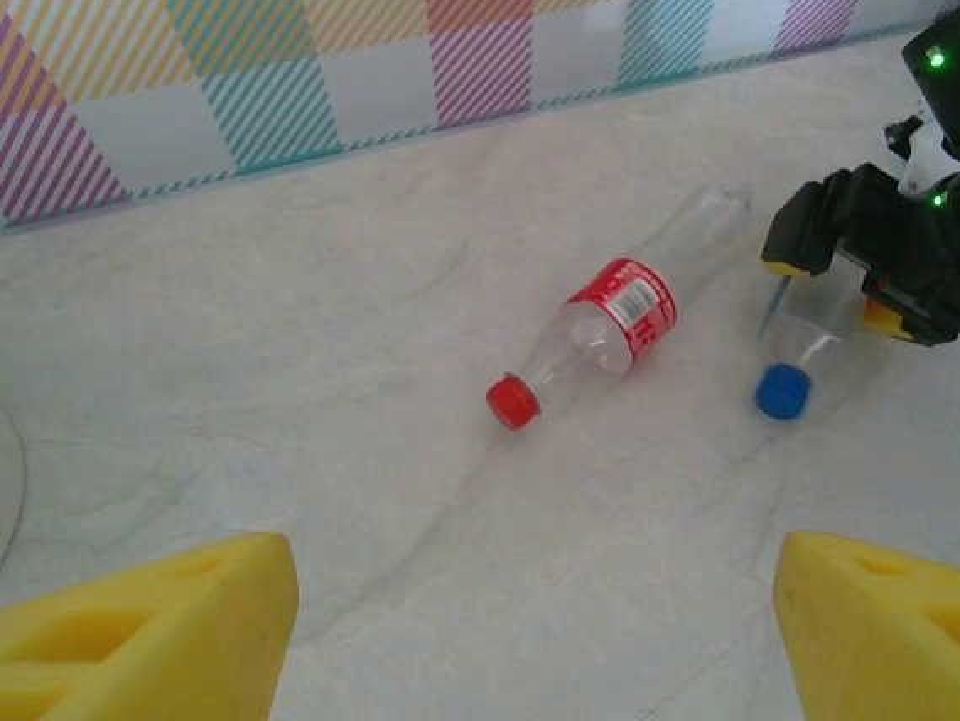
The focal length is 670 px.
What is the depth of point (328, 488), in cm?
39.9
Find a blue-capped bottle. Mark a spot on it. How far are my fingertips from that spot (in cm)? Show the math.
Where the fingertips would meet: at (535, 568), depth ≈ 9.3 cm
Blue-capped bottle: at (812, 319), depth ≈ 46.2 cm
Forward = object depth − fingertip depth = 46.2 − 9.3 = 36.9 cm
Right of the fingertips ≈ 19.7 cm
Down from the fingertips ≈ -3.4 cm
Straight-line distance = √(forward² + right² + down²) = √(36.9² + 19.7² + (-3.4)²) = 42.0 cm
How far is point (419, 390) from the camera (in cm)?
43.7
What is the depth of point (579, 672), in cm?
35.1
